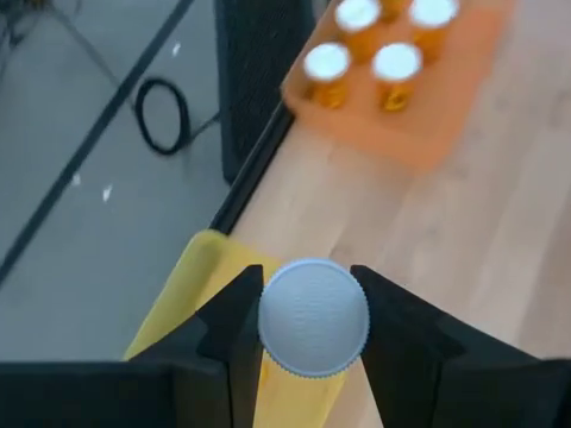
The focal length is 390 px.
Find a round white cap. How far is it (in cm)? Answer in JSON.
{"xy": [312, 308], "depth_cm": 8.8}
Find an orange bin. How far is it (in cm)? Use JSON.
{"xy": [388, 138], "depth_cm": 38.9}
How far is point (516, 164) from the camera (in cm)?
40.0
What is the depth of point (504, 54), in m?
0.444
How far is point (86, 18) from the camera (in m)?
1.869
